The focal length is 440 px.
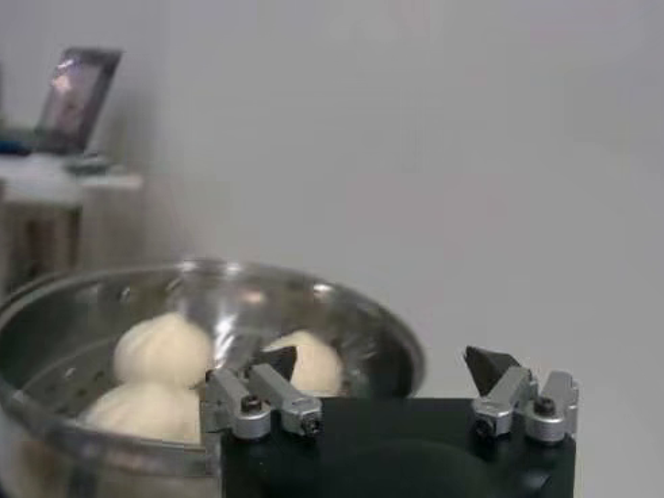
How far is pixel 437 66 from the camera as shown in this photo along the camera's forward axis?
0.540 m

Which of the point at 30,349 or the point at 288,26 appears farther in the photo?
the point at 288,26

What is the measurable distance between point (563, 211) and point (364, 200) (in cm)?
27.3

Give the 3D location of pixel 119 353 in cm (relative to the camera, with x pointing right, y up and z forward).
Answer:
(-16.9, -8.4, 36.5)

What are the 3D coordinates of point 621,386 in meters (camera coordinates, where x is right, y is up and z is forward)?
(0.271, -0.128, 0.393)

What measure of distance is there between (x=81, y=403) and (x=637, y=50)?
546mm

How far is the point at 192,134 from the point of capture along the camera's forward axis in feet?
3.224

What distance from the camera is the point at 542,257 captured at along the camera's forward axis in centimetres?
45.0

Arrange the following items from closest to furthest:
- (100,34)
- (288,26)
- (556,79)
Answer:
(556,79), (288,26), (100,34)

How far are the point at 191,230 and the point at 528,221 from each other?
2.432 ft

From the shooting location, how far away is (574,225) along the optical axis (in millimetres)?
427

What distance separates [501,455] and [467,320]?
0.395 metres

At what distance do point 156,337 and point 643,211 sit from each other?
17.10 inches

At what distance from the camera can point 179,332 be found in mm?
365

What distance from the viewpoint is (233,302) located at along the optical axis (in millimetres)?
470

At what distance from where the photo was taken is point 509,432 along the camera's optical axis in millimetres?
148

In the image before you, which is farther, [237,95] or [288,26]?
[237,95]

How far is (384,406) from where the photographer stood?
0.529 ft

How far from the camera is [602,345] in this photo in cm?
40.7

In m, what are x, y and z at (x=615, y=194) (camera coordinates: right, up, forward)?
(0.269, 0.052, 0.399)

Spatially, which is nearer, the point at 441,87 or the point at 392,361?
the point at 392,361

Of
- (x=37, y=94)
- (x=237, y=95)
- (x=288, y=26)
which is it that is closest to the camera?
(x=288, y=26)

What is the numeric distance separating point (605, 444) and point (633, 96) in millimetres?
328
